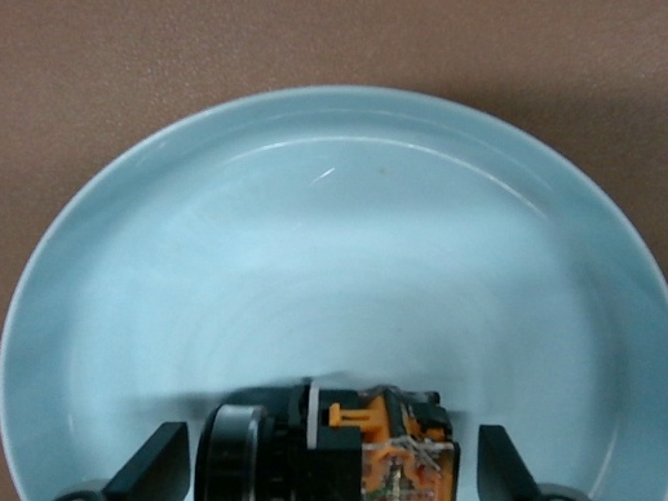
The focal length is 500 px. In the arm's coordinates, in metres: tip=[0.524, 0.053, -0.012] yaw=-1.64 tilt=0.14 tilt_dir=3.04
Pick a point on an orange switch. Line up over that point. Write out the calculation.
Orange switch: at (375, 478)
Where the gripper would land: (333, 452)
Gap right in the picture ≈ 0.014 m
Gap up in the picture ≈ 0.015 m (as if seen from straight overhead; perspective puts the point's pixel below the landing spot)
Picture right, in the arm's axes = (cos(yaw), sin(yaw)) = (cos(-1.64), sin(-1.64)) = (-0.069, -0.998)
Picture up, in the arm's axes = (-sin(yaw), cos(yaw)) = (0.998, -0.069)
Move = gap right × picture right + gap up × picture up = 0.014 × (-0.069, -0.998) + 0.015 × (0.998, -0.069) = (0.014, -0.015) m
Goal = tip + move = (0.524, 0.053) + (0.014, -0.015) = (0.538, 0.038) m
Distance to move = √(0.014² + (-0.015)²) = 0.021 m
Lined up already (within 0.02 m)? 0.021 ≥ 0.02, so no
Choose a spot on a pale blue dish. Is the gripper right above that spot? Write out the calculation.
Pale blue dish: at (335, 244)
Where the gripper would land: (333, 452)
Gap right in the picture ≈ 0.004 m
Gap up in the picture ≈ 0.071 m
Picture right, in the arm's axes = (cos(yaw), sin(yaw)) = (cos(-1.64), sin(-1.64)) = (-0.069, -0.998)
Picture up, in the arm's axes = (-sin(yaw), cos(yaw)) = (0.998, -0.069)
Move = gap right × picture right + gap up × picture up = 0.004 × (-0.069, -0.998) + 0.071 × (0.998, -0.069) = (0.071, -0.009) m
Goal = tip + move = (0.524, 0.053) + (0.071, -0.009) = (0.595, 0.044) m
Distance to move = √(0.071² + (-0.009)²) = 0.072 m
Lined up (within 0.02 m)? 0.072 ≥ 0.02, so no
